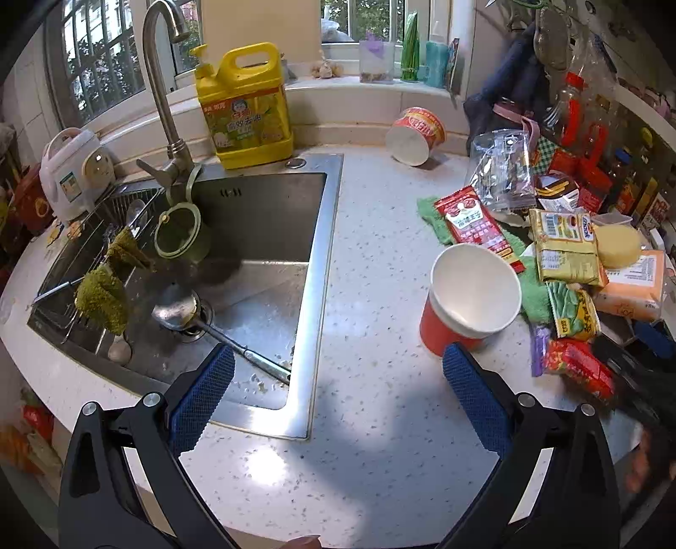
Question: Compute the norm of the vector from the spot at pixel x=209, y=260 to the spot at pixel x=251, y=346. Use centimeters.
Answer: 25.2 centimeters.

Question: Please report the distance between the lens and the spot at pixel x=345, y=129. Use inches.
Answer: 17.1 inches.

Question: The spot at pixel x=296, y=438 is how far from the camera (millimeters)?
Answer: 169 millimeters.

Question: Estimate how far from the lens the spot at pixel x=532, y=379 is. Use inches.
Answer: 7.1 inches.

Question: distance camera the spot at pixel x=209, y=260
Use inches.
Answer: 22.4 inches.

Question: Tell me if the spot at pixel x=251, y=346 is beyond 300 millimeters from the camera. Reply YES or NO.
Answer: YES.

